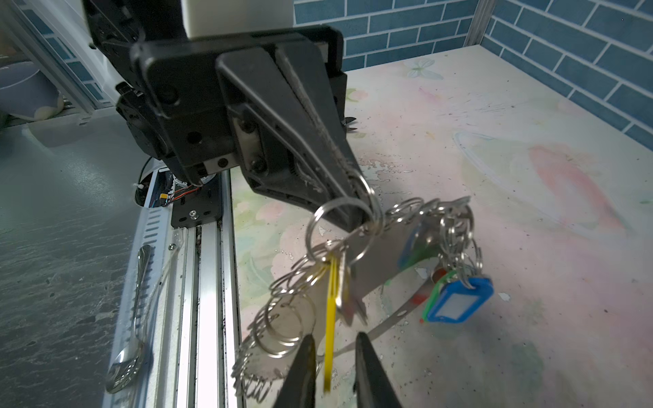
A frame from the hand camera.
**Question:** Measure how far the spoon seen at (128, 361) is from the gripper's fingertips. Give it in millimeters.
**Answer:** 266 mm

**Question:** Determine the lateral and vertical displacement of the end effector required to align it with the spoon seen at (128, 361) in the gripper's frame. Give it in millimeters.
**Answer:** left 207 mm, then down 144 mm

